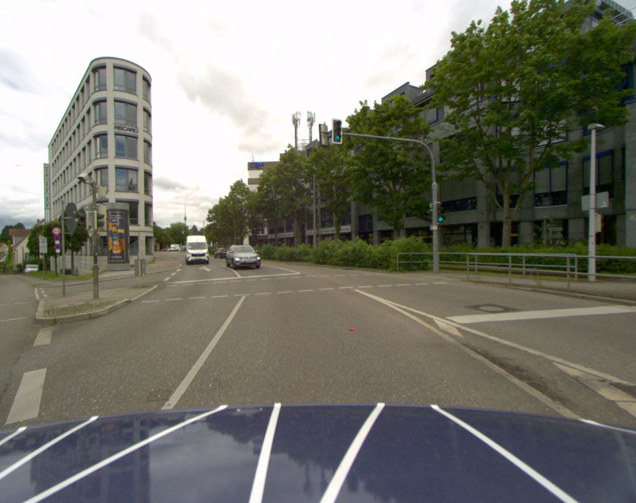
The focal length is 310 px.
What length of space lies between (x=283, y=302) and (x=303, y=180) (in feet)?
97.1

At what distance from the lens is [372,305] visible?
26.6 ft

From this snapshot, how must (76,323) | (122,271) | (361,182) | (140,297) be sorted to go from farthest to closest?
1. (361,182)
2. (122,271)
3. (140,297)
4. (76,323)

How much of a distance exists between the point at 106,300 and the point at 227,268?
1167 centimetres

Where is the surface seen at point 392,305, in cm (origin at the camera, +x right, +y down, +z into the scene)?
(182, 137, 807)

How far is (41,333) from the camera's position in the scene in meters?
5.99

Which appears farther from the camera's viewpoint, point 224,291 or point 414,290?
point 224,291

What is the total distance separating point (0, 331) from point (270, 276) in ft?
35.6

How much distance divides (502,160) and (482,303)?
14.7m

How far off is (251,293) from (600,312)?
887cm

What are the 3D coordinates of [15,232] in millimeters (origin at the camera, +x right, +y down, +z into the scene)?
(-71605, -4599, 63400)

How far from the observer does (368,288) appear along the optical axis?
10893 millimetres

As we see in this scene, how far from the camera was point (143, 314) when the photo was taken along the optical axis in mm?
7716

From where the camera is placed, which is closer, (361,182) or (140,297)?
(140,297)

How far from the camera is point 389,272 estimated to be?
15.9 metres

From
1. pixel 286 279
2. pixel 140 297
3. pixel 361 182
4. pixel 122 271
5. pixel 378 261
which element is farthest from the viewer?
pixel 361 182

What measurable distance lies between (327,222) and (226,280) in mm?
28442

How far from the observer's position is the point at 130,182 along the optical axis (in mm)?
29775

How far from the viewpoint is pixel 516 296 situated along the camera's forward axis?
9.19 meters

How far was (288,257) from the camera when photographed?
29243 millimetres

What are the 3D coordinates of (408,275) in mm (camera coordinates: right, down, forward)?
(4104, 1121, 15052)

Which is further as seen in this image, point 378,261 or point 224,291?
point 378,261

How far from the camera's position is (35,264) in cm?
5015
